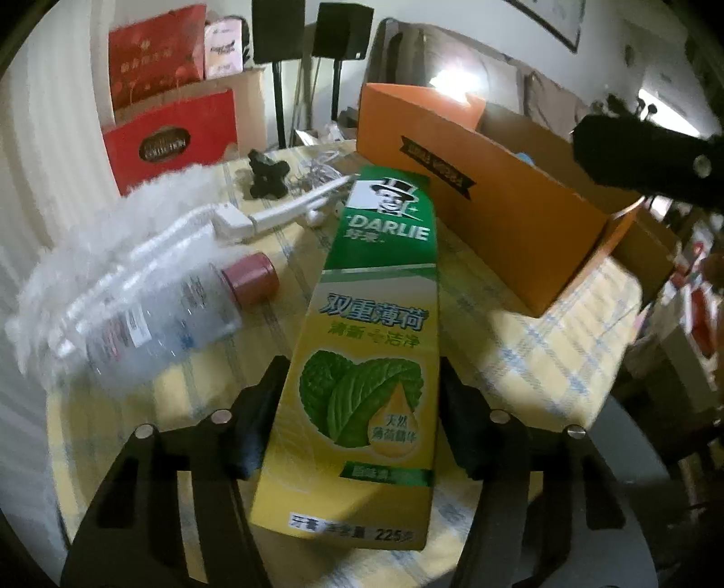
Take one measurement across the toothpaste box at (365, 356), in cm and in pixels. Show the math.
Physical span ≈ 5.3 cm
Edges: (297, 344), (439, 370)
Span in the image = √((439 - 297)² + (370 - 344)²) = 144 px
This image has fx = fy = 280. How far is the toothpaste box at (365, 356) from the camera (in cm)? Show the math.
Depth = focal length × physical span / span in the image = 280 × 5.3 / 144 = 10.3 cm
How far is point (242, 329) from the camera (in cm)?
15.1
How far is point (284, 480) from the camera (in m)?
0.067
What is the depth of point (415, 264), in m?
0.134
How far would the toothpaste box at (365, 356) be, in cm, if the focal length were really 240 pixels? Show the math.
Depth = focal length × physical span / span in the image = 240 × 5.3 / 144 = 8.8 cm
